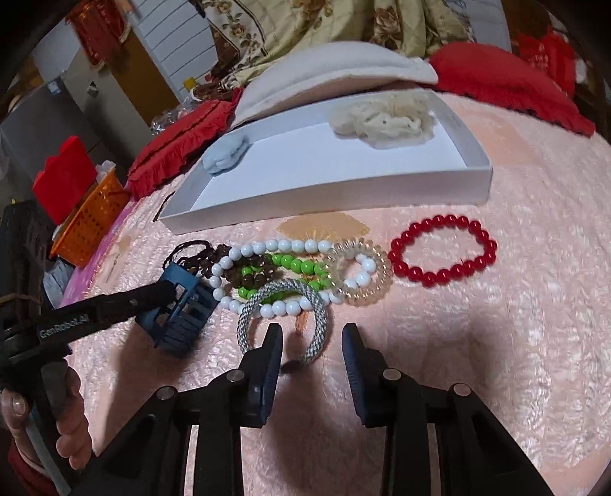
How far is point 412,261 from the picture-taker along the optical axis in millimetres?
138

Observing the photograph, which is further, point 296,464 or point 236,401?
point 296,464

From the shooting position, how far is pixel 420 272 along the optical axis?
126 mm

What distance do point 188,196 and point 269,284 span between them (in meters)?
0.226

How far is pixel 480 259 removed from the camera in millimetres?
114

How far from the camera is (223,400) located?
0.061 metres

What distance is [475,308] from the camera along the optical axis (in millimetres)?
107

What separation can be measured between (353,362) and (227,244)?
0.163 metres

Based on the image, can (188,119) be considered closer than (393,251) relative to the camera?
No

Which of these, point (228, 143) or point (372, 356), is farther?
point (228, 143)

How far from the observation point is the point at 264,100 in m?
0.354

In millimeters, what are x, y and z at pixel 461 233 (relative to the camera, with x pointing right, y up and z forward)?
(105, 25, 134)

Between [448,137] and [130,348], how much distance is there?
410mm

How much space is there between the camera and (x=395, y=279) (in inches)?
5.34

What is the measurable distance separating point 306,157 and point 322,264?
0.160 m

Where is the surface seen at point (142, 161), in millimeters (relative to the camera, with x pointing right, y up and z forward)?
(-372, 248, 392)

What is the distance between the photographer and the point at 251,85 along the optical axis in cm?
36.9

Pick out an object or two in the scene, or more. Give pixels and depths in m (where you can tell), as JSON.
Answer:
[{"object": "red bead bracelet", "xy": [443, 248]}, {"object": "silver-grey woven bracelet", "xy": [283, 317]}, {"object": "clear spiral hair tie", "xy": [359, 275]}, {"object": "clip", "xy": [180, 309], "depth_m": 0.150}, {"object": "blue scrunchie", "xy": [223, 155], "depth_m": 0.287}, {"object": "cream scrunchie", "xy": [382, 120], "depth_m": 0.200}]
